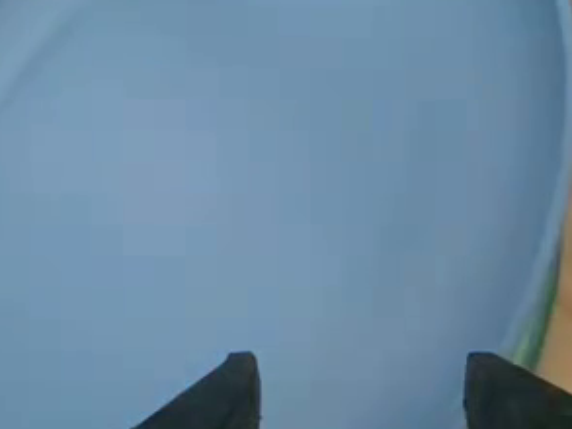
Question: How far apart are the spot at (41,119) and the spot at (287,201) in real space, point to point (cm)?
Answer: 12.0

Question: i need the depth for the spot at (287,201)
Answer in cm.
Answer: 20.4

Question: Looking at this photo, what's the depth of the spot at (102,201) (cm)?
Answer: 23.8

